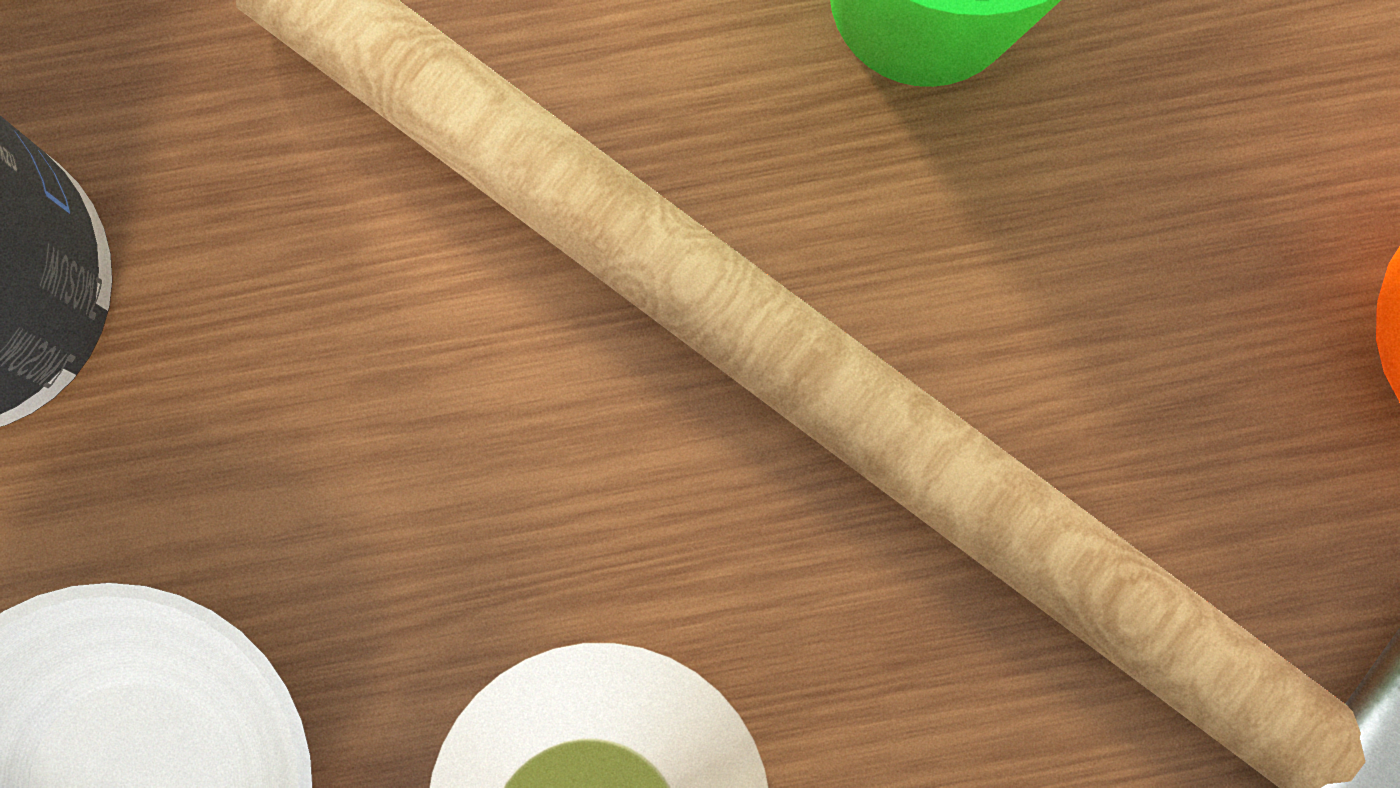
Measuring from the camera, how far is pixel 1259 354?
0.579 meters

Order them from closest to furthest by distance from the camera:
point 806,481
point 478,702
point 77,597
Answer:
point 478,702 < point 77,597 < point 806,481

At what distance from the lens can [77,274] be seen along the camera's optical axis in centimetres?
54.3

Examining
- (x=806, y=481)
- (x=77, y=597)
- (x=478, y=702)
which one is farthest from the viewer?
(x=806, y=481)

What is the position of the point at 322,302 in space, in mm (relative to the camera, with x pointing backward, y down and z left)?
(-579, -22, 92)

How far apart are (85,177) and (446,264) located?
9.1 centimetres

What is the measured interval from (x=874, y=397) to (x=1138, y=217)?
0.282ft

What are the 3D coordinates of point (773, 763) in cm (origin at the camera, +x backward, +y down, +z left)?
(-56.7, 8.8, -1.7)

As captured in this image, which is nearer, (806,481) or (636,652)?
(636,652)

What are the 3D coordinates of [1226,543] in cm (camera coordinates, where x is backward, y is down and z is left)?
(-57.4, 3.6, -12.7)

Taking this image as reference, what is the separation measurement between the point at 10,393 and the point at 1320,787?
312 mm

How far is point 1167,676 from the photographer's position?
1.797ft

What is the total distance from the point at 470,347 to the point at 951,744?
15.0cm

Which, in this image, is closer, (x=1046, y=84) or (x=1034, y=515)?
(x=1034, y=515)

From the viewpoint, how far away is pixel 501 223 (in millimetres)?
582

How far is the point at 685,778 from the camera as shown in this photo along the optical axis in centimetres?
40.3

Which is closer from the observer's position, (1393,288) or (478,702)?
(478,702)

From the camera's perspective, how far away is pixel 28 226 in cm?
50.1

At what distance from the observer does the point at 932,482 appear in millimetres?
551

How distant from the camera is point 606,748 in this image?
0.374m

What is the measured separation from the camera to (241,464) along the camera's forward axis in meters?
0.574

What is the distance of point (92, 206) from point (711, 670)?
0.610ft

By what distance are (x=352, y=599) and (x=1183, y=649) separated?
0.641 ft
